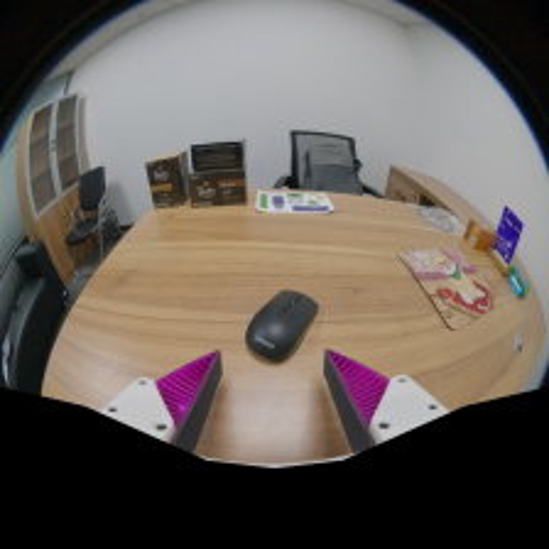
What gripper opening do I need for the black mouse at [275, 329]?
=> 5.3 centimetres wide.
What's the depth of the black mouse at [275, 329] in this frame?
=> About 22.8 centimetres.
